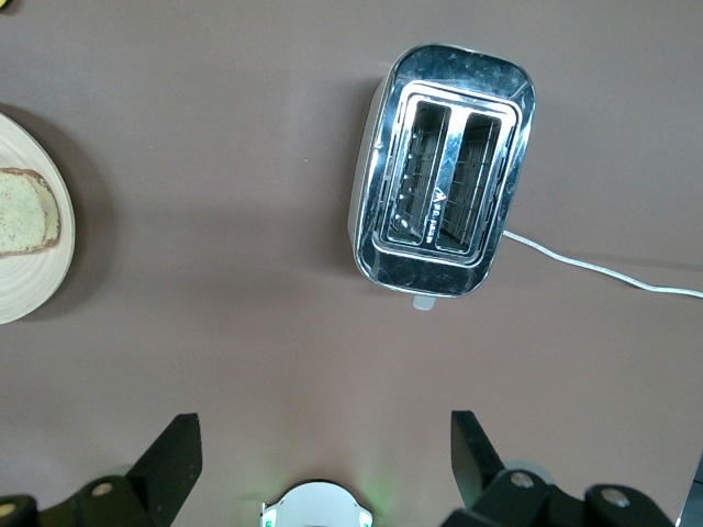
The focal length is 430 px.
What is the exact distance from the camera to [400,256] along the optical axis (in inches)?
17.37

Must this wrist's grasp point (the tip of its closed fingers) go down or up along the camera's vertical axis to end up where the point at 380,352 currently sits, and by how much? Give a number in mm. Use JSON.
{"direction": "down", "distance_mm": 78}

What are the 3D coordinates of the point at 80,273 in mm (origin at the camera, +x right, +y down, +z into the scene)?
(-398, 13, 614)

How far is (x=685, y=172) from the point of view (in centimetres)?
62.3

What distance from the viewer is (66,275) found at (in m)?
0.613

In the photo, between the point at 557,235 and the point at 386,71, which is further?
the point at 557,235

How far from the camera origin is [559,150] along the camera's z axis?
1.987 feet

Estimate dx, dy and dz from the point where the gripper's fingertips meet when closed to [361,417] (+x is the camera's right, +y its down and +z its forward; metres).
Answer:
(0.023, 0.191, 0.533)

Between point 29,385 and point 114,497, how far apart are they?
722 mm

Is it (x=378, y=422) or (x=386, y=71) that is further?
(x=378, y=422)

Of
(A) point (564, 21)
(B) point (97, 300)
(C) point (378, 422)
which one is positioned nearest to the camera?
(A) point (564, 21)

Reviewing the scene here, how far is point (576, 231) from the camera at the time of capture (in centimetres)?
63.6

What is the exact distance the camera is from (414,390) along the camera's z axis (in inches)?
27.14

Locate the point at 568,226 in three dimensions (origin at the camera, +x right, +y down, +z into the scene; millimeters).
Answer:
(321, -58, 634)

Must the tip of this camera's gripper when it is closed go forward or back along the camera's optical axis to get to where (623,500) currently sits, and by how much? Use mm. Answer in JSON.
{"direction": "back", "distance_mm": 71}

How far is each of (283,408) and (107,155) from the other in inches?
17.97

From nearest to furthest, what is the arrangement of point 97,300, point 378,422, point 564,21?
point 564,21 < point 97,300 < point 378,422

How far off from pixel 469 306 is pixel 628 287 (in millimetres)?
256

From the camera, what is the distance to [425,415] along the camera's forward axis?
70.3cm

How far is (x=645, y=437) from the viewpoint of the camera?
2.424 feet

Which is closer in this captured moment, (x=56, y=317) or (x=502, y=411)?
(x=56, y=317)

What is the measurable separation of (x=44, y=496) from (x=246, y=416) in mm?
371

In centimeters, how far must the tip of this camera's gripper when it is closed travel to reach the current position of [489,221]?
33.6

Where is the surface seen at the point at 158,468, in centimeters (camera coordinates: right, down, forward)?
(-5.4, 5.6, 11.7)

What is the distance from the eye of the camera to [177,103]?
0.563 metres

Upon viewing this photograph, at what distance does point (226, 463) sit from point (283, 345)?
0.238m

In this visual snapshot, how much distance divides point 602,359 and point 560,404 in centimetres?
10.2
